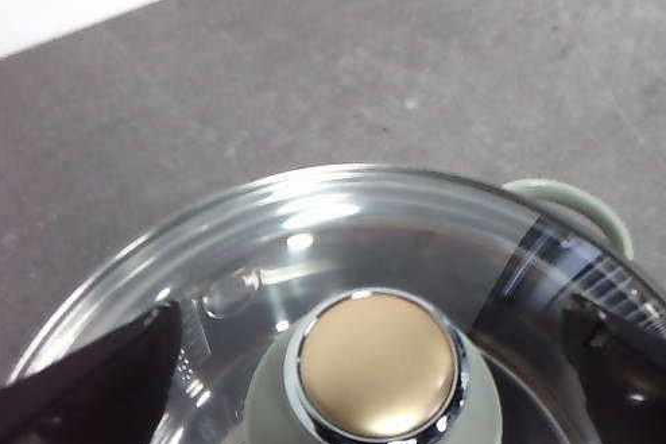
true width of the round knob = 0.040 m
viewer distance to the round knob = 0.154 m
